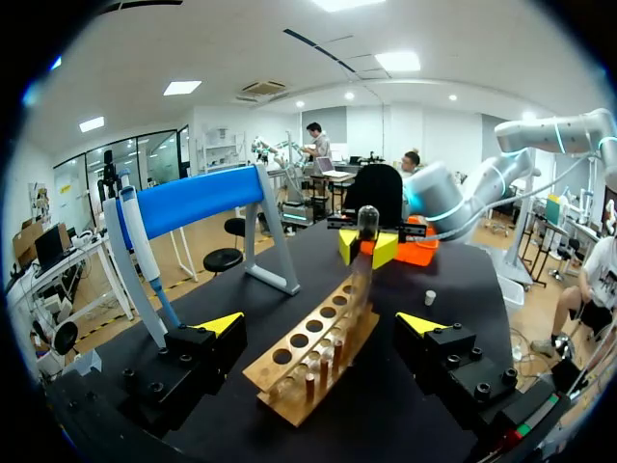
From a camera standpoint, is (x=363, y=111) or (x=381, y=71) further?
(x=363, y=111)

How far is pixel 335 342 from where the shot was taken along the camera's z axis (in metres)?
0.23

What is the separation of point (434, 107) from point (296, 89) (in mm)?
3310

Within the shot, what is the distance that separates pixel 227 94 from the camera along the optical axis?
10.234 ft

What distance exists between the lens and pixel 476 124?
320.5cm

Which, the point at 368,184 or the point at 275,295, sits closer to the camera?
the point at 368,184

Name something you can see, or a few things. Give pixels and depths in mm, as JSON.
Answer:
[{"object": "rack", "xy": [308, 362], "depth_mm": 262}]

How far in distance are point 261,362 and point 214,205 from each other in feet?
0.77

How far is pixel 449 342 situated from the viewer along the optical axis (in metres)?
0.06

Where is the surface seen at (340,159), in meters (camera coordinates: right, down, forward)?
(0.634, -2.367, 5.573)

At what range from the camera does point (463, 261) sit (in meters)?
0.53

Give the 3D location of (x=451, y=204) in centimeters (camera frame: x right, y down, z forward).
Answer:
(25.3, -7.2, 32.7)

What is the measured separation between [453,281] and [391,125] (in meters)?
5.20

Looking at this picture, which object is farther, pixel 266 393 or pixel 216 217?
pixel 216 217

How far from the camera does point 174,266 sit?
1964 millimetres

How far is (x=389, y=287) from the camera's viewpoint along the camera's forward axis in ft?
1.45

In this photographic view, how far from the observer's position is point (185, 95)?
2.52 metres

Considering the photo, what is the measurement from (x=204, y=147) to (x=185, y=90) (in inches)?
56.93
